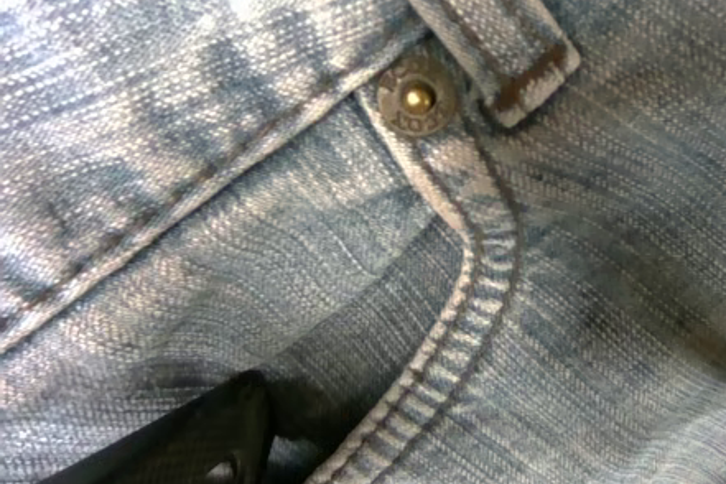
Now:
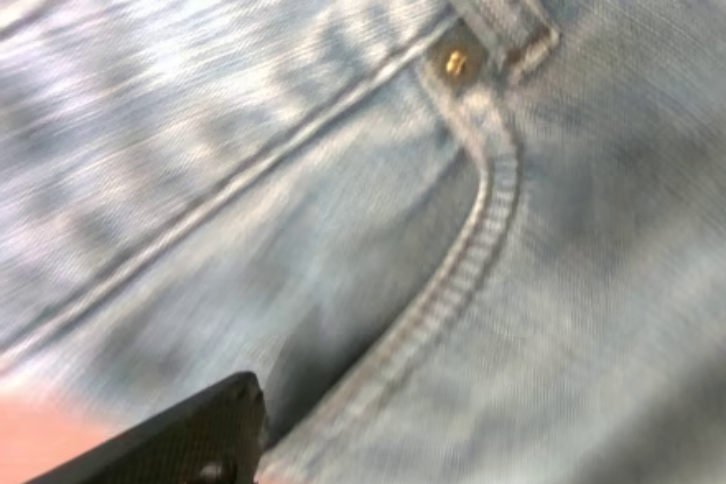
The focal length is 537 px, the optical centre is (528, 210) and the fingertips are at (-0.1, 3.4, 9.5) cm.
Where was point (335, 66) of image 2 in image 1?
[235, 99]
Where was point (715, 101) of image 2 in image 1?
out of view
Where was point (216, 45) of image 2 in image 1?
[31, 72]
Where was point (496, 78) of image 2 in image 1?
[483, 117]
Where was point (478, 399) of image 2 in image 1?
out of view
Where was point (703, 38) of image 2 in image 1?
out of view
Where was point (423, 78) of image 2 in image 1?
[374, 114]
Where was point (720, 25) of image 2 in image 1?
out of view
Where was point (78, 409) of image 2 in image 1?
out of view
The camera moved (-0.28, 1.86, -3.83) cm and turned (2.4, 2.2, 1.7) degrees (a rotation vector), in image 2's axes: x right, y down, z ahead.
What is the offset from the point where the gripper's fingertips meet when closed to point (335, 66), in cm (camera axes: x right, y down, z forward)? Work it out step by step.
In image 1: (235, 99)
Lens distortion: small
Without the rotation = (235, 99) rotated by (-2.4, -2.2, -1.7) degrees = (207, 129)
Disparity in x = 207 − 335 = -128 px
Pixels from centre = 207 − 528 = -321 px
Depth = (focal length × move right − pixels from centre × move ahead) ÷ disparity = (537 × (-0.28) − (-321) × (-3.83)) ÷ (-128) = (-150.36 − 1229.43) ÷ (-128) = -1379.79 ÷ (-128) = 10.8 cm
Right of the camera = (x − centre x) × depth ÷ focal length = (335 − 528) × 10.8 ÷ 537 = -3.9 cm
Down from the camera = (y − centre y) × depth ÷ focal length = (66 − 210) × 10.8 ÷ 537 = -2.9 cm
Offset = (right, down, depth) − fingertips = (-3.9, -2.9, 10.8) − (-0.1, 3.4, 9.5) = (-3.8, -6.3, 1.3) cm
Between the fingers? no
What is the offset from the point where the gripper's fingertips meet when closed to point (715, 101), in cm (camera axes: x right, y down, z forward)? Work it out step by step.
In image 1: out of view, so can't triangulate
Estimated depth ≈ 13.0 cm
Right of the camera = (x − centre x) × depth ÷ focal length = (715 − 528) × 13.0 ÷ 537 = 4.5 cm
Down from the camera = (y − centre y) × depth ÷ focal length = (101 − 210) × 13.0 ÷ 537 = -2.6 cm
Offset = (right, down, depth) − fingertips = (4.5, -2.6, 13.0) − (-0.1, 3.4, 9.5) = (4.6, -6.0, 3.5) cm
Between the fingers? no
